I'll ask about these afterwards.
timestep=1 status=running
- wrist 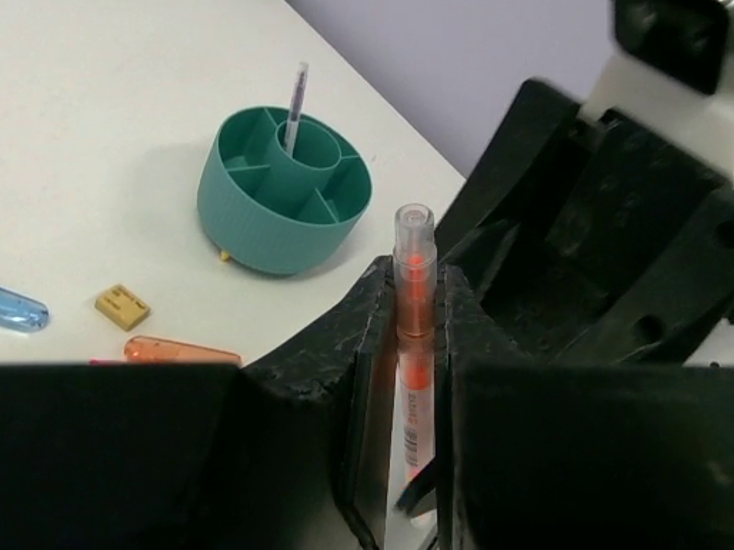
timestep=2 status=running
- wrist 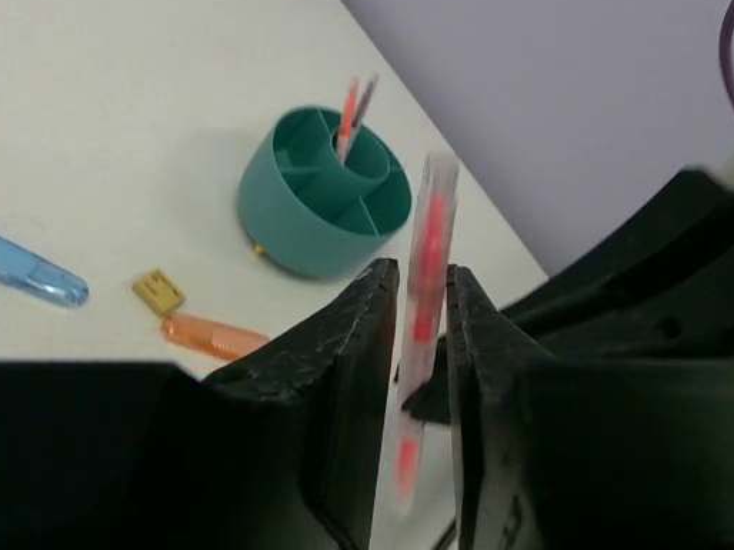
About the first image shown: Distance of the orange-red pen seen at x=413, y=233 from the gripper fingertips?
2.0 cm.

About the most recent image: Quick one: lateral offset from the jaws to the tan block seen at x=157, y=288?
Left 21.0 cm.

